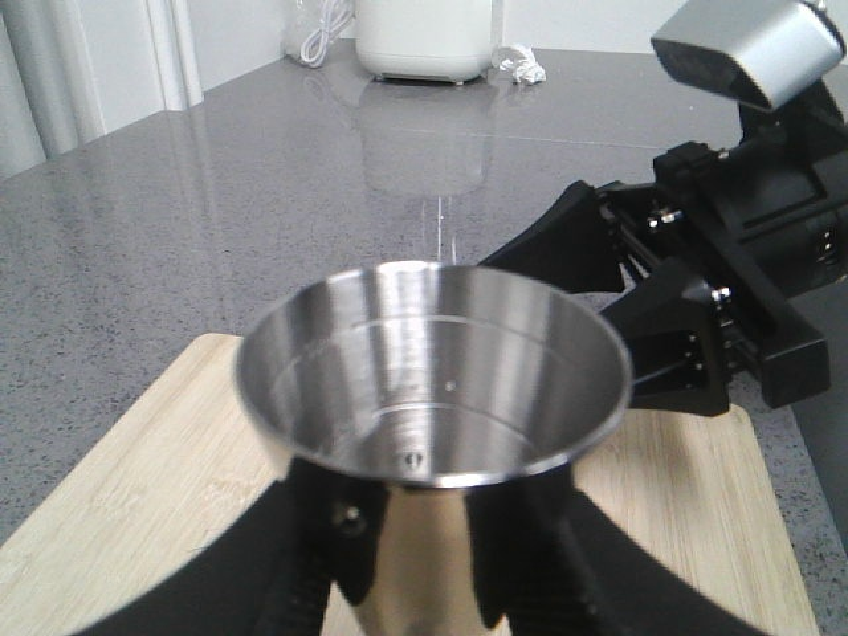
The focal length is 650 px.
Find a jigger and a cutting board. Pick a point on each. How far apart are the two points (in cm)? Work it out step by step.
Jigger: pixel (425, 398), depth ≈ 12.7 cm
Cutting board: pixel (180, 467), depth ≈ 27.1 cm
Gap across the image ≈ 11.3 cm
Depth gap = 27.1 − 12.7 = 14.4 cm
Straight-line distance = √(gap across the image² + depth gap²) = √(11.3² + 14.4²) = 18.3 cm
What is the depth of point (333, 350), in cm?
11.8
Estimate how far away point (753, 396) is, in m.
0.34
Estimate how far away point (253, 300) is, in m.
0.42
